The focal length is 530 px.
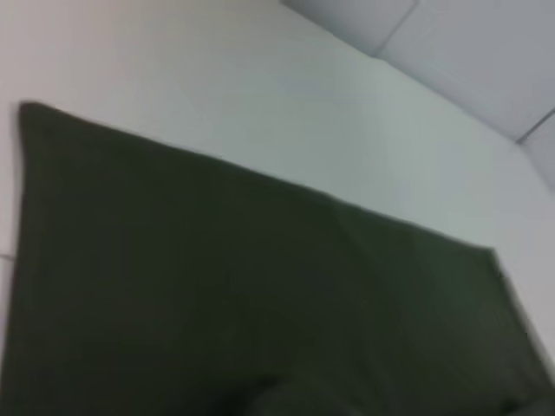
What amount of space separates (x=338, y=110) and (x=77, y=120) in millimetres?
357

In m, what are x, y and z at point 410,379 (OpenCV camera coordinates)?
(0.102, 0.123, 0.389)

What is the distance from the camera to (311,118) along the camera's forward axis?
581 millimetres

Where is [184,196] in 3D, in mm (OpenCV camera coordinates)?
(-61, -11, 371)

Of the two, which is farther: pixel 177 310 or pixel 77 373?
pixel 177 310

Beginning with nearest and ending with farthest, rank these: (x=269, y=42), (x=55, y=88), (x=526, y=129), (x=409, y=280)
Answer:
(x=55, y=88)
(x=409, y=280)
(x=269, y=42)
(x=526, y=129)

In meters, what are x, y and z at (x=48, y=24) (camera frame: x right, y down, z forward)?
(-0.174, -0.147, 0.417)

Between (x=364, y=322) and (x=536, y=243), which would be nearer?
(x=364, y=322)

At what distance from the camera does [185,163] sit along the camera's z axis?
1.288 ft

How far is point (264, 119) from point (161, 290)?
25.5 centimetres

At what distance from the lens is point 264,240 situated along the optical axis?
392mm

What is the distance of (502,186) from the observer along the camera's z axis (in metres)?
0.81

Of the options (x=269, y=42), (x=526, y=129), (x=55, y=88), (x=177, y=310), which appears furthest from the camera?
(x=526, y=129)

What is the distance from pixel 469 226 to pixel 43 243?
0.51 metres

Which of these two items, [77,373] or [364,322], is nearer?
[77,373]

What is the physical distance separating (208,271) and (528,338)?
365 millimetres

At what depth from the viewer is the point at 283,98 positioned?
0.57 meters

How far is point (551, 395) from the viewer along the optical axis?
19.18 inches

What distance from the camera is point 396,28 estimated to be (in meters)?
0.84

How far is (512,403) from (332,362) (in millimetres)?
193

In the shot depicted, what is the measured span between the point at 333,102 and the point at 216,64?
0.17 meters

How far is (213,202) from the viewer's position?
386 millimetres

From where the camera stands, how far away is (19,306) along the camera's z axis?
10.11 inches
